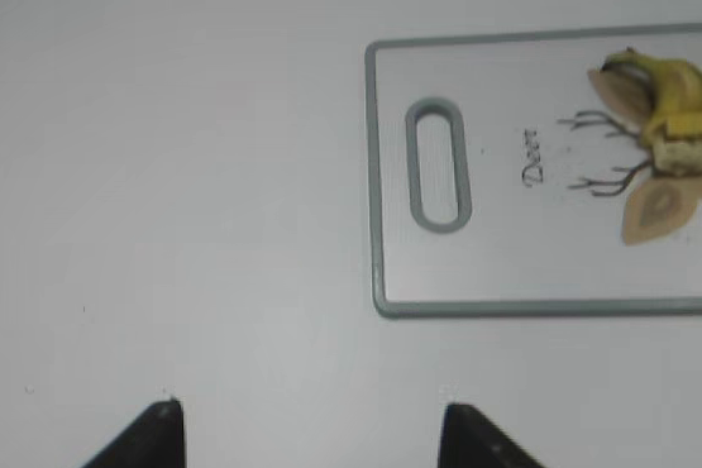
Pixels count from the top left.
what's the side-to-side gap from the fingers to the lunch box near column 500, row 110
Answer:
I'd need a view that shows the lunch box, and this one doesn't.
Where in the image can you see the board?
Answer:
column 501, row 242
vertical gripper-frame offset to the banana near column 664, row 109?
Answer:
up 4 cm
